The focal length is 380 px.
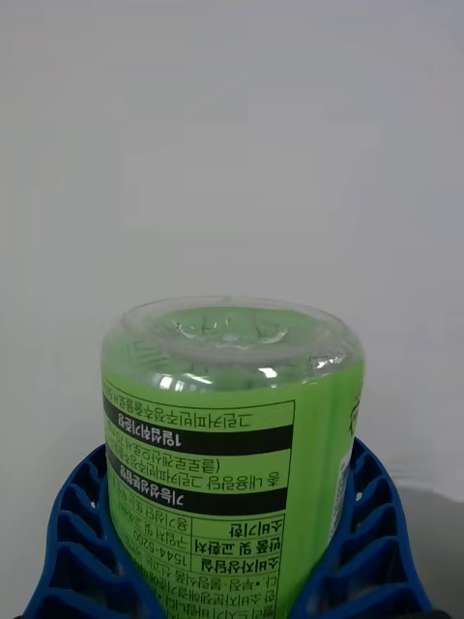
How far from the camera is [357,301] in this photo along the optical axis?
1.120 feet

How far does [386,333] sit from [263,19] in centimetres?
28.7

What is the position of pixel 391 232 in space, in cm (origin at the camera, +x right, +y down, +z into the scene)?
(14.7, -7.2, 34.6)

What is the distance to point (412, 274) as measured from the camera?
1.187 ft

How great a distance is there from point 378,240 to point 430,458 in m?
0.265

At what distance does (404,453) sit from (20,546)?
14.51 inches

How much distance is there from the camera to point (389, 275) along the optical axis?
0.350m

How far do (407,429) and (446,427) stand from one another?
0.189ft

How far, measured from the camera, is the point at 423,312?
0.381 meters

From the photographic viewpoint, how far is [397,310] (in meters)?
0.364

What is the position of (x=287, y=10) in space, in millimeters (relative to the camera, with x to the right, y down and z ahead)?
(46, -242, 302)

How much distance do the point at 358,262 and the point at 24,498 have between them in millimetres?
312

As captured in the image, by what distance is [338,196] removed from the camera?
0.324m

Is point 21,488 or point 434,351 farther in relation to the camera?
point 434,351

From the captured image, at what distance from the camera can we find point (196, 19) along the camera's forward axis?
27.9 centimetres

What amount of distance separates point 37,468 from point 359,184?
1.092ft

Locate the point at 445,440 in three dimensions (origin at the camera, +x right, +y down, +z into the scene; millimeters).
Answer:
(246, 148, 432)

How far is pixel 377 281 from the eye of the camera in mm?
346

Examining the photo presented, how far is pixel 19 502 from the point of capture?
0.806 ft
